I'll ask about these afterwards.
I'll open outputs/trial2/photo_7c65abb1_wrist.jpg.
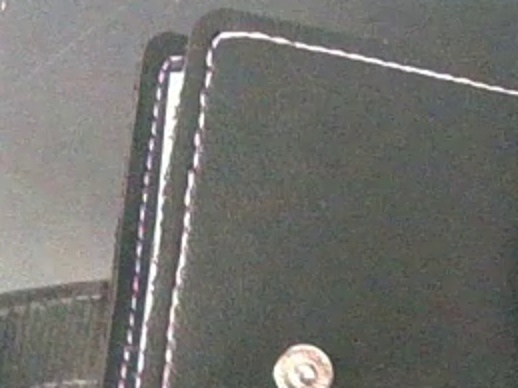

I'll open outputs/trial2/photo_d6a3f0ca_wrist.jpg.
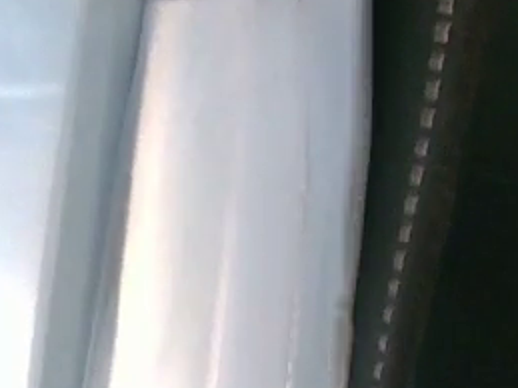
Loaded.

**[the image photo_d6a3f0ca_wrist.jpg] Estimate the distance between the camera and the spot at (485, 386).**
The spot at (485, 386) sits about 10.9 cm away.

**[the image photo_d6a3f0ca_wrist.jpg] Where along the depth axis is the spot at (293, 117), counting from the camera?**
Approximately 10.4 cm.

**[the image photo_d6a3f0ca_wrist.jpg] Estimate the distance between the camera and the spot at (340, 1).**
It's about 9.8 cm away.

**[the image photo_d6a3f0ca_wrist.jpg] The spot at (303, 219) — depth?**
The spot at (303, 219) sits about 9.8 cm away.

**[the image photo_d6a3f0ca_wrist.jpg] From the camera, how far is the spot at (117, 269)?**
Maybe 12.4 cm.

